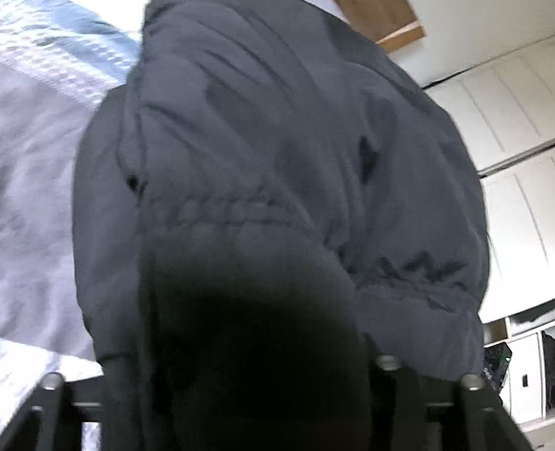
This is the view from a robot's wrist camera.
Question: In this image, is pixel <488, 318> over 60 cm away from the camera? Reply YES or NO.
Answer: YES.

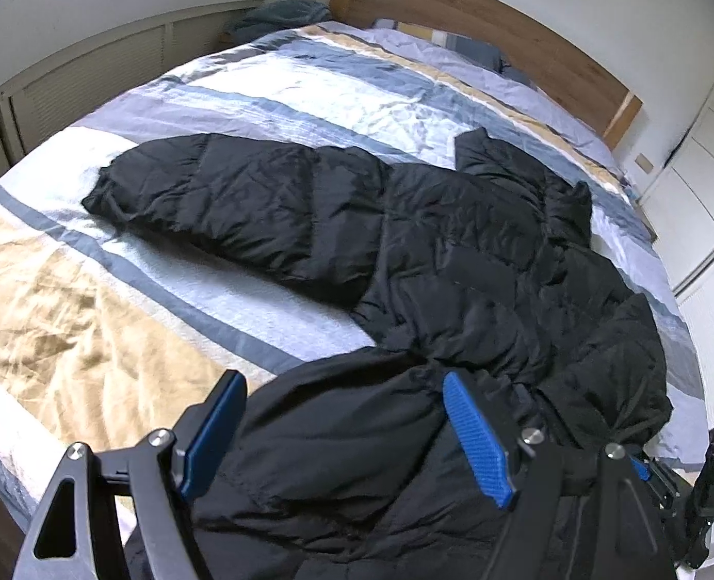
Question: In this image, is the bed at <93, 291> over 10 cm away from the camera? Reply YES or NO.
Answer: YES.

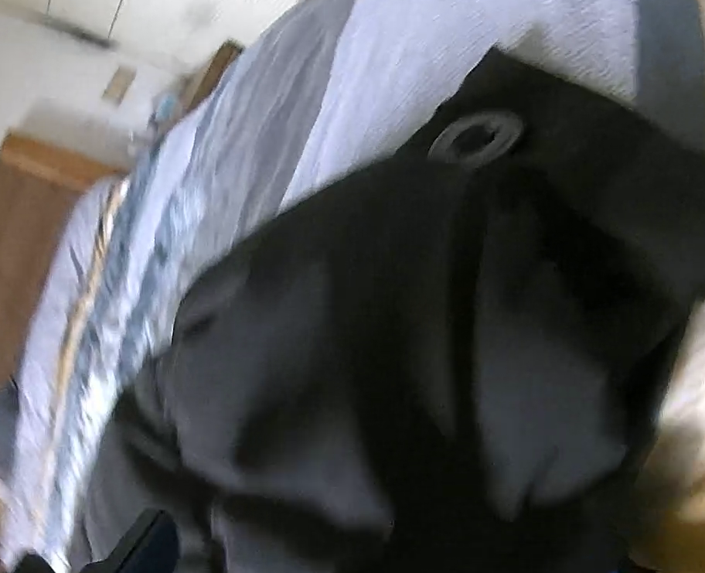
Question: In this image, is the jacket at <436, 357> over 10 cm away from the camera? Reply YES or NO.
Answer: NO.

